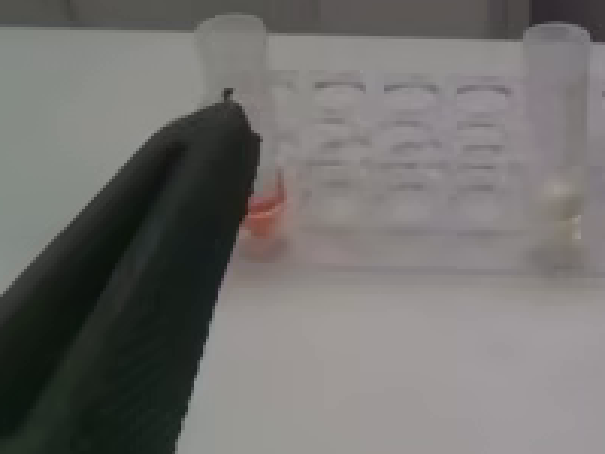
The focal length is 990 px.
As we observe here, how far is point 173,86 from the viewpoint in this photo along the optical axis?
659mm

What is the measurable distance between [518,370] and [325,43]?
0.33 metres

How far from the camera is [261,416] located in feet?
1.43

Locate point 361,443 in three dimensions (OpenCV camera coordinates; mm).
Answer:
(26, 89, 415)

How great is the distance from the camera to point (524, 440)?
402 mm

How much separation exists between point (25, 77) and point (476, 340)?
0.38 meters

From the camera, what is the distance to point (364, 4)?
143.2 centimetres

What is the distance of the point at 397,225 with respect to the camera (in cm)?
49.8

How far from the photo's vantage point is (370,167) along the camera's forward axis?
0.47 meters

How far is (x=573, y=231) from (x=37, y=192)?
0.30 m

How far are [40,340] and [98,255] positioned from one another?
0.01 metres

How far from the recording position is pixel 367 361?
451mm

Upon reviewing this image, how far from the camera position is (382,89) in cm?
50.5

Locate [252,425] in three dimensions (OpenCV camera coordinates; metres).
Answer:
(-0.018, 0.083, 0.432)

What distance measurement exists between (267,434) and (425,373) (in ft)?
0.23

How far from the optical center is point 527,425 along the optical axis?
16.10 inches

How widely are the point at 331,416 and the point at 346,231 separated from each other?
114 millimetres

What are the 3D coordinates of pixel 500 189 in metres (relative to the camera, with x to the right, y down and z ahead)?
(0.094, -0.018, 0.458)

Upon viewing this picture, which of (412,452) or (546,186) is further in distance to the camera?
(546,186)
